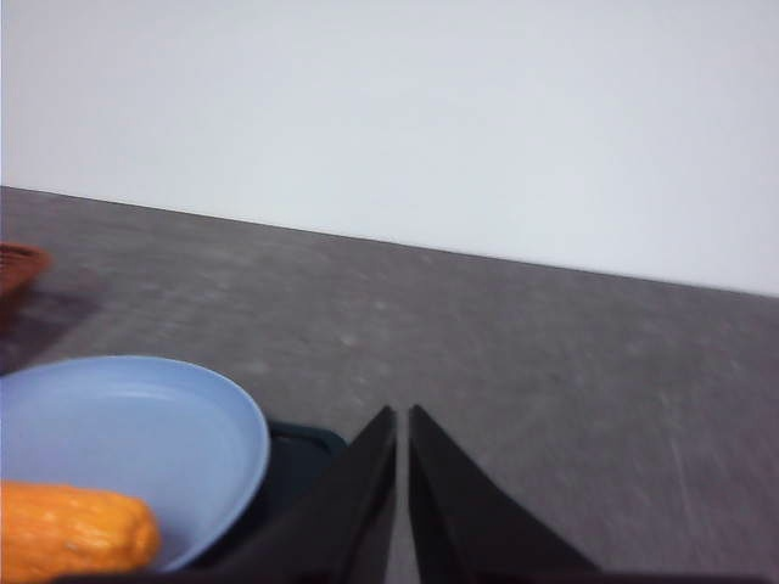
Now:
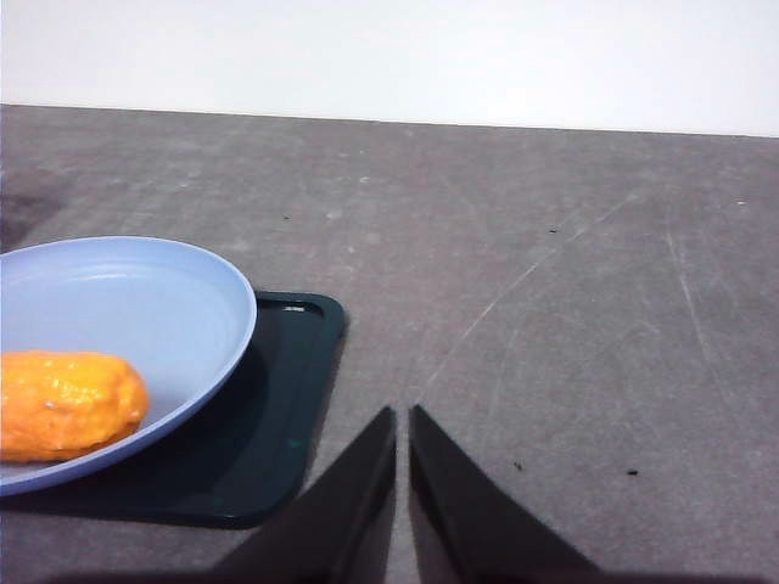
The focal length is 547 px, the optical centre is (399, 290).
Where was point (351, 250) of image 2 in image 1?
[361, 380]
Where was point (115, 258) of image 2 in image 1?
[143, 376]
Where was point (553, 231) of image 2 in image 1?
[554, 378]
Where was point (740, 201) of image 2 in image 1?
[734, 362]
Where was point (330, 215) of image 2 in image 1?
[345, 342]
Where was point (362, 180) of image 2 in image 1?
[378, 306]
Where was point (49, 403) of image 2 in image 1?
[70, 545]
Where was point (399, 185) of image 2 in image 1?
[412, 314]
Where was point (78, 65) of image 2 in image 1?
[131, 168]
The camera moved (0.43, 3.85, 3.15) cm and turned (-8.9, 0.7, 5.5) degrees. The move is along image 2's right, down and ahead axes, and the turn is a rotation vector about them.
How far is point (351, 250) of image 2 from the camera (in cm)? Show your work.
In image 1: (361, 380)
Lens distortion: small
Corrected for the turn = (361, 380) rotated by (8.9, -0.7, -5.5) degrees = (359, 298)
Parallax in y = 298 − 250 = 48 px
Pixels from centre = 298 − 290 = 8 px
Depth = (focal length × move down − pixels from centre × move ahead) ÷ parallax = (547 × 3.85 − 8 × 3.15) ÷ 48 = (2105.95 − 25.2) ÷ 48 = 2080.75 ÷ 48 = 43.3 cm
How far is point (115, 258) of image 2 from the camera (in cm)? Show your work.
In image 1: (143, 376)
Lens distortion: small
Corrected for the turn = (143, 376) rotated by (8.9, -0.7, -5.5) degrees = (144, 315)
Parallax in y = 315 − 258 = 57 px
Pixels from centre = 315 − 290 = 25 px
Depth = (focal length × move down − pixels from centre × move ahead) ÷ parallax = (547 × 3.85 − 25 × 3.15) ÷ 57 = (2105.95 − 78.75) ÷ 57 = 2027.2 ÷ 57 = 35.6 cm
